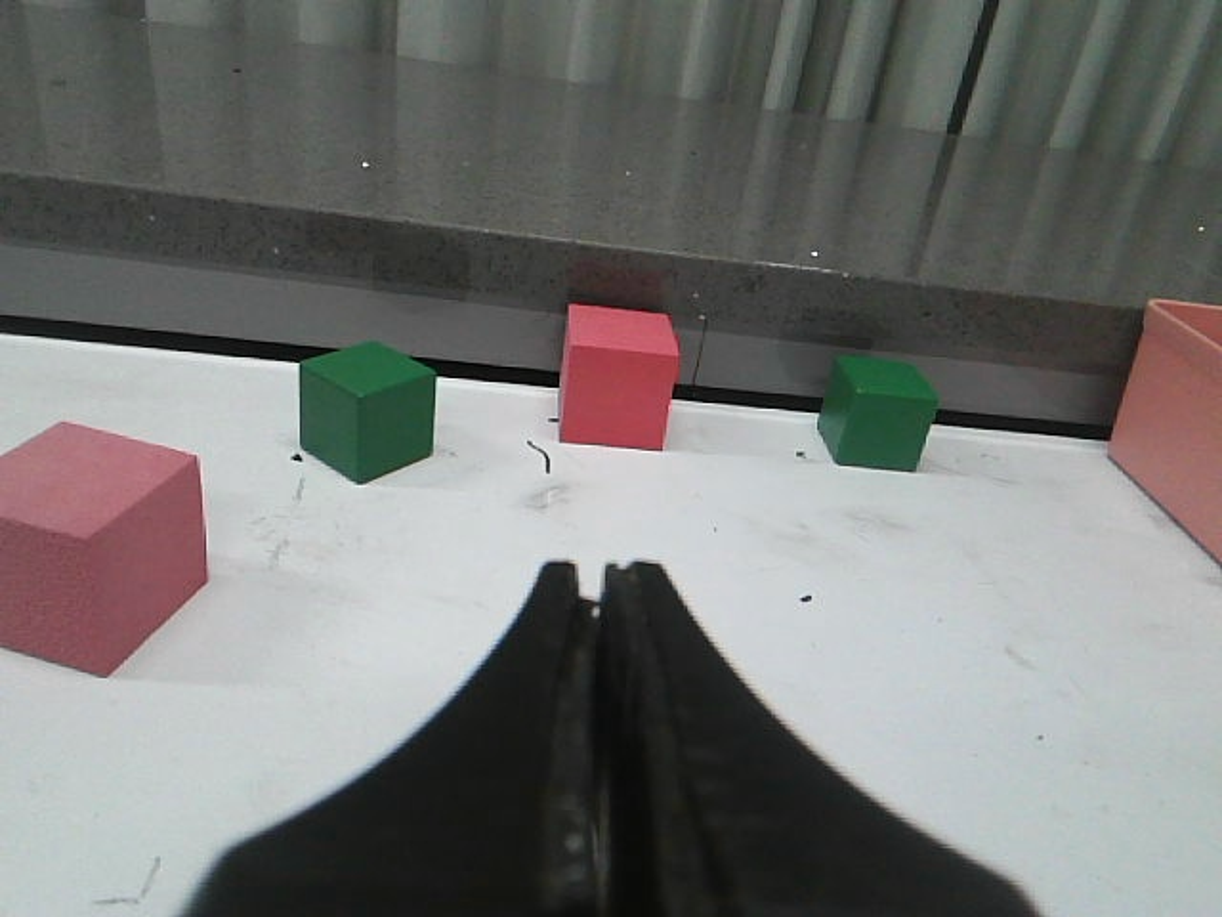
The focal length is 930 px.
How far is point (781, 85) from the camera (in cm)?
111.5
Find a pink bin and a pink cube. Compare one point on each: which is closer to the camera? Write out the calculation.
Pink bin: at (1169, 425), depth ≈ 53.7 cm
Pink cube: at (104, 554), depth ≈ 31.4 cm
Comparison: 31.4 < 53.7
Closer: pink cube
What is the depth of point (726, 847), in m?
0.061
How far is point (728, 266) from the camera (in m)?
0.551
